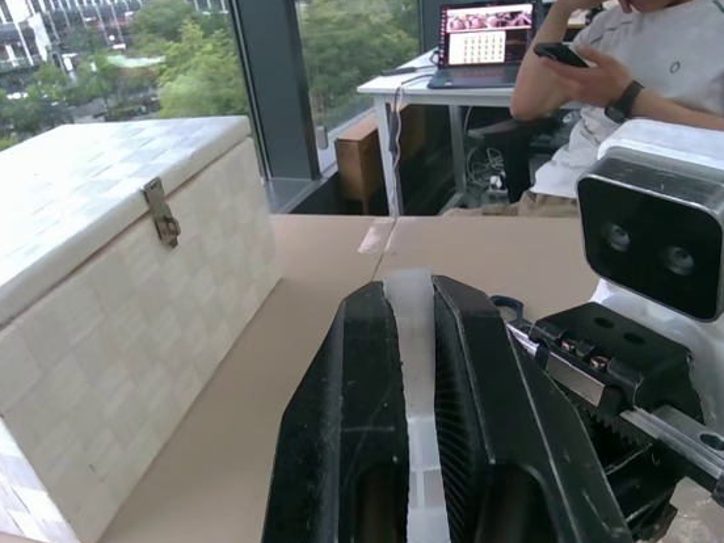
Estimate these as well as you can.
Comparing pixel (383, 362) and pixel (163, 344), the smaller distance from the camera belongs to pixel (383, 362).
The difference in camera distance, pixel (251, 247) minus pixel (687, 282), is 0.367 m.
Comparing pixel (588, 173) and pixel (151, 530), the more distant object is pixel (151, 530).
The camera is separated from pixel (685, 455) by 0.131 m.
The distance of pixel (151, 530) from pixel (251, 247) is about 0.258 m.
